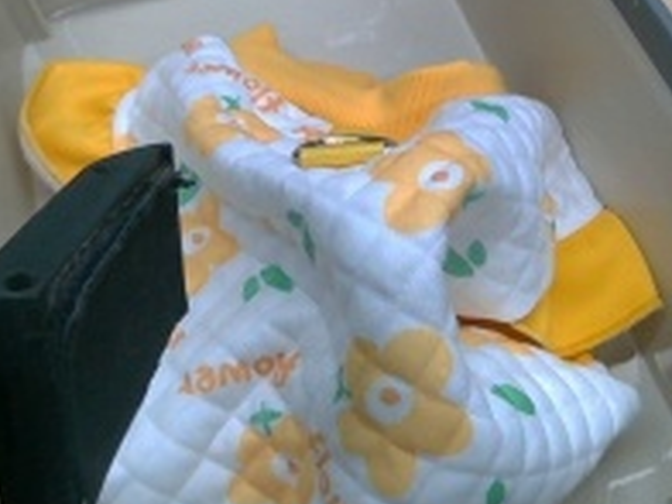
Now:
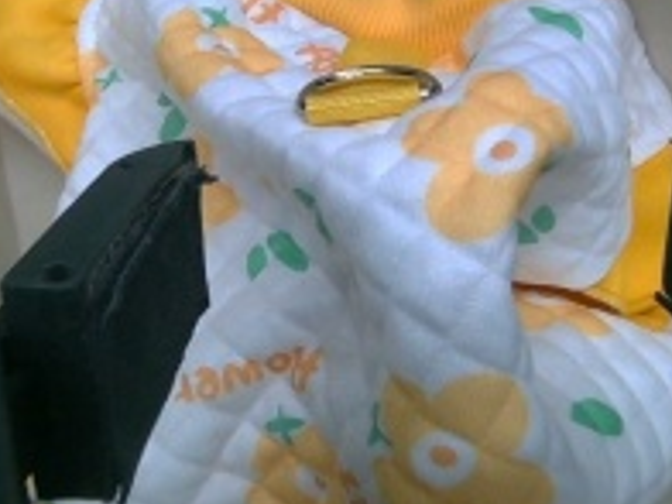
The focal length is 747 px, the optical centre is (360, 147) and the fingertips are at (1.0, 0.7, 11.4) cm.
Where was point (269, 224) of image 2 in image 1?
[263, 260]
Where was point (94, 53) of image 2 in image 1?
[126, 135]
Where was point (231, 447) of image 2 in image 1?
[219, 438]
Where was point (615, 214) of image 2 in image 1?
[534, 256]
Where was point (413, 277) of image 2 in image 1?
[372, 259]
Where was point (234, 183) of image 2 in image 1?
[236, 229]
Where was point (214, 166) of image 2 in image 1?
[221, 219]
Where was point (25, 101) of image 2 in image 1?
[65, 170]
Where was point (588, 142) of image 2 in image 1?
[505, 185]
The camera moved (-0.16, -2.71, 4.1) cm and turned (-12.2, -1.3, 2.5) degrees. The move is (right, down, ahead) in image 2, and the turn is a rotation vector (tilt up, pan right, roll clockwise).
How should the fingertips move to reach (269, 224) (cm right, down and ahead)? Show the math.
Match in image 1: (263, 260)
Lens distortion: small
With the camera's turn undone = (263, 260) rotated by (12.2, 1.3, -2.5) degrees = (283, 104)
Shift in y = 104 − 224 = -120 px
Pixels from centre = 104 − 147 = -43 px
Depth = (focal length × move down − pixels from centre × move ahead) / shift = (747 × (-2.71) − (-43) × 4.1) / (-120) = (-2024.37 − (-176.3)) / (-120) = -1848.07 / (-120) = 15.4 cm
Right of the camera = (x − centre x) × depth / focal length = (269 − 360) × 15.4 / 747 = -1.9 cm
Down from the camera = (y − centre y) × depth / focal length = (224 − 147) × 15.4 / 747 = 1.6 cm
Offset = (right, down, depth) − fingertips = (-1.9, 1.6, 15.4) − (1.0, 0.7, 11.4) = (-2.9, 0.9, 4.0) cm
Between the fingers? no
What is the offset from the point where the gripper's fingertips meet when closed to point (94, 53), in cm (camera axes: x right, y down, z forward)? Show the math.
Match in image 1: (126, 135)
Lens distortion: small
With the camera's turn undone = (126, 135) rotated by (12.2, 1.3, -2.5) degrees = (135, -16)
Shift in y = -16 − 53 = -69 px
Pixels from centre = -16 − 147 = -163 px
Depth = (focal length × move down − pixels from centre × move ahead) / shift = (747 × (-2.71) − (-163) × 4.1) / (-69) = (-2024.37 − (-668.3)) / (-69) = -1356.07 / (-69) = 19.7 cm
Right of the camera = (x − centre x) × depth / focal length = (94 − 360) × 19.7 / 747 = -7.0 cm
Down from the camera = (y − centre y) × depth / focal length = (53 − 147) × 19.7 / 747 = -2.5 cm
Offset = (right, down, depth) − fingertips = (-7.0, -2.5, 19.7) − (1.0, 0.7, 11.4) = (-8.0, -3.2, 8.3) cm
Between the fingers? no
